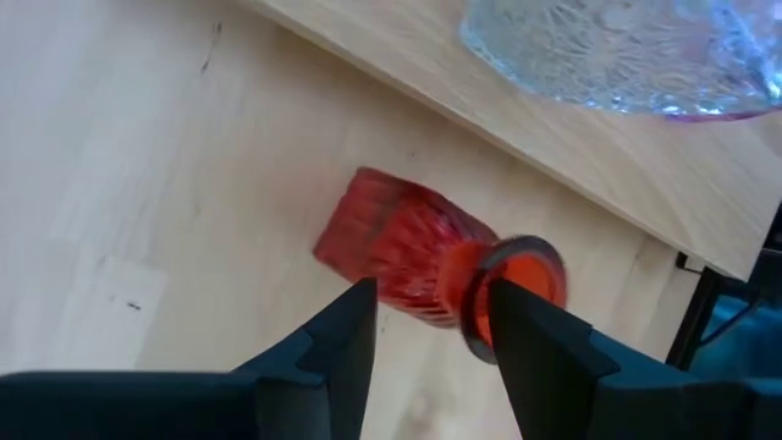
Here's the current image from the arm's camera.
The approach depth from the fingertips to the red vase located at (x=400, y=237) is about 27 mm.
